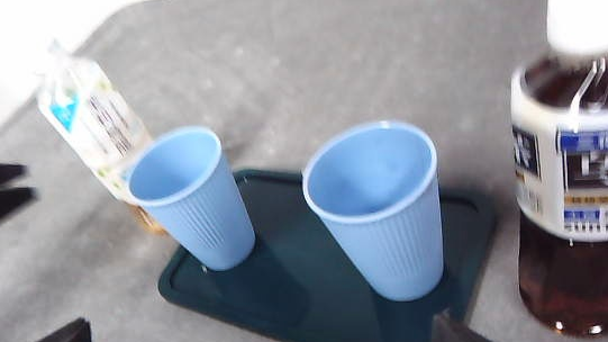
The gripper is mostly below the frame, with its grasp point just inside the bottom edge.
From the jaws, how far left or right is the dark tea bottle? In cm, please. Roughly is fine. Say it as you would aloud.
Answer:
Right twelve centimetres.
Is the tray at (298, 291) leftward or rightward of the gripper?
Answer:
Right.
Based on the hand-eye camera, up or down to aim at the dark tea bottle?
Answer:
Up.
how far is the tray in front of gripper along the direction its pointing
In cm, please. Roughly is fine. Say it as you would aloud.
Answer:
Twenty-five centimetres.
